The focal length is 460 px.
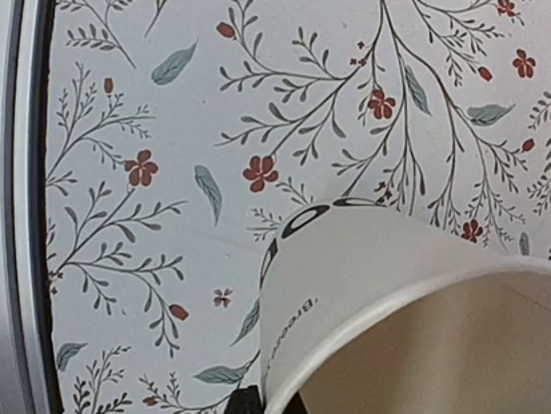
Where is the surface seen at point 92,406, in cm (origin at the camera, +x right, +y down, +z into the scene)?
(-11.0, 12.3, 24.5)

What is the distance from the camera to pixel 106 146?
0.231m

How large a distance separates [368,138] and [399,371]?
12.7cm

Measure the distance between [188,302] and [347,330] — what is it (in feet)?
0.583

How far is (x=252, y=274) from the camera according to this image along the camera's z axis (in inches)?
9.42

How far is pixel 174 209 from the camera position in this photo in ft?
0.771

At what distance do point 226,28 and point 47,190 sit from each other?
0.436 ft

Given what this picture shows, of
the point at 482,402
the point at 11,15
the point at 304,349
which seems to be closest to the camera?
the point at 304,349

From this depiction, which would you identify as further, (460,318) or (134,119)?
(134,119)

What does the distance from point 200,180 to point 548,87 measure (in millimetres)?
212

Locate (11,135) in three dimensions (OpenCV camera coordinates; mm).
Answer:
(-153, -39, 231)

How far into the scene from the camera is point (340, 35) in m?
0.229

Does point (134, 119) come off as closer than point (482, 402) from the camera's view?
No

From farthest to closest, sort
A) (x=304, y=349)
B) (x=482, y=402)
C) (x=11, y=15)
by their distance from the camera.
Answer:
(x=11, y=15), (x=482, y=402), (x=304, y=349)

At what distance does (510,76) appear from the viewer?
0.233 meters

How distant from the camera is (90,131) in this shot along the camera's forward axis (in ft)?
0.754

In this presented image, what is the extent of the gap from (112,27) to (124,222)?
0.352ft

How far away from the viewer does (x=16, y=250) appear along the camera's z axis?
23.6 cm

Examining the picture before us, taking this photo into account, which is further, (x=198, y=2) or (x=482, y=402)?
(x=198, y=2)

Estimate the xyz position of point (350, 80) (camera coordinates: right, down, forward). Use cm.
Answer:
(4.0, -6.6, 23.1)

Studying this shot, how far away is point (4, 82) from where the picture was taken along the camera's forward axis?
0.225 metres

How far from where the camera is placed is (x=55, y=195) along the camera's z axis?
232 mm

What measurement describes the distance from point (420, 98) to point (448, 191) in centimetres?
5.3
